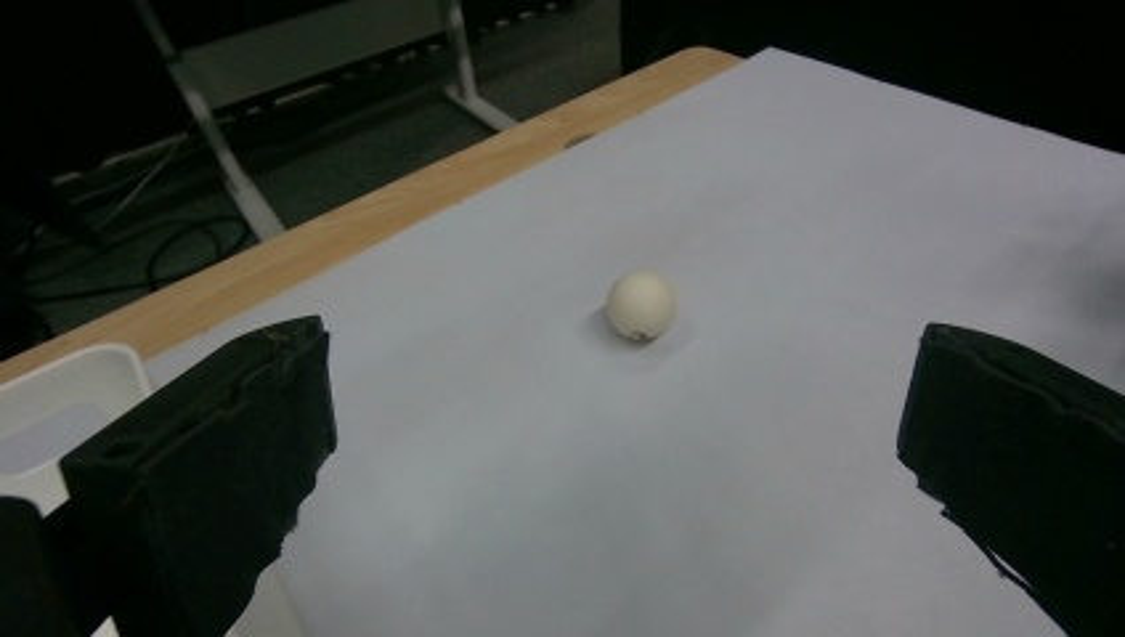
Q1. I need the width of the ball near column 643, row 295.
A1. roughly 3.9 cm

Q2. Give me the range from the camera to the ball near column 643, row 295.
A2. roughly 32.3 cm

